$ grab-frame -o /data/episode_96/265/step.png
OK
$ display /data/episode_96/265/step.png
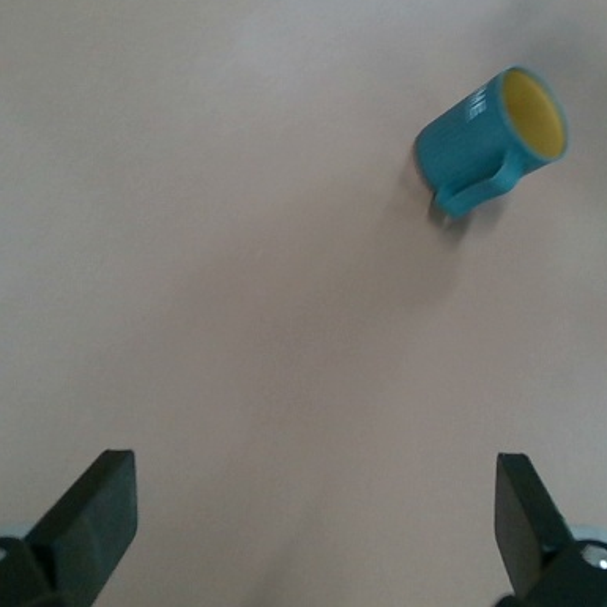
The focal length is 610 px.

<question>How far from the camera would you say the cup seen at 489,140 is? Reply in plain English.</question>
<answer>The cup seen at 489,140 sits 45.1 centimetres from the camera.</answer>
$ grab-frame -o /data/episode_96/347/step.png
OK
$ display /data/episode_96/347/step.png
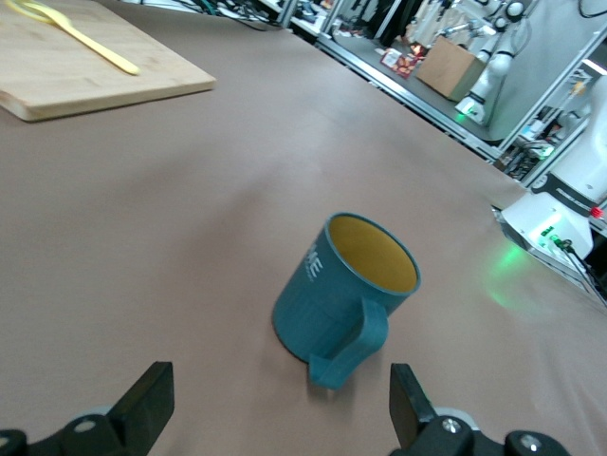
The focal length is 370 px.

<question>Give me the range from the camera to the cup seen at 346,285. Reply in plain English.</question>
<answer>The cup seen at 346,285 lies at roughly 23.5 centimetres from the camera.</answer>
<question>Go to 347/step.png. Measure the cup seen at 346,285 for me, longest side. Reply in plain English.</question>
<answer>Physically, the cup seen at 346,285 is about 11.9 centimetres in length.</answer>
